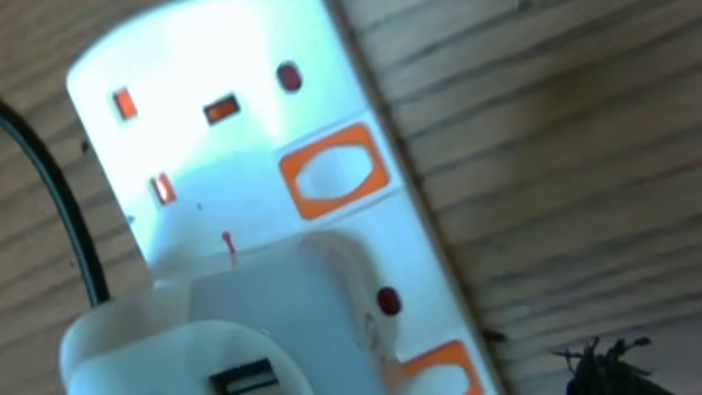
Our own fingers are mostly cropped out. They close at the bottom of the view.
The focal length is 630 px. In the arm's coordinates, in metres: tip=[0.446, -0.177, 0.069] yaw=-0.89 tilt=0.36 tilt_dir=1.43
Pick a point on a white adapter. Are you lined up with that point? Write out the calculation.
White adapter: pixel (234, 380)
Spot straight below the gripper: (288, 339)
Error right in the picture ≈ -0.010 m
Error up in the picture ≈ -0.009 m
Picture right, in the arm's axes = (cos(yaw), sin(yaw)) = (cos(-0.89), sin(-0.89)) = (0.629, -0.777)
Picture up, in the arm's axes = (-sin(yaw), cos(yaw)) = (0.777, 0.629)
Move = error right × picture right + error up × picture up = -0.010 × (0.629, -0.777) + (-0.009) × (0.777, 0.629) = (-0.013, 0.002) m
New position = tip + move = (0.446, -0.177) + (-0.013, 0.002) = (0.433, -0.175) m
Distance to move = √((-0.013)² + 0.002²) = 0.013 m
Lined up (within 0.02 m)? 0.013 < 0.02, so yes
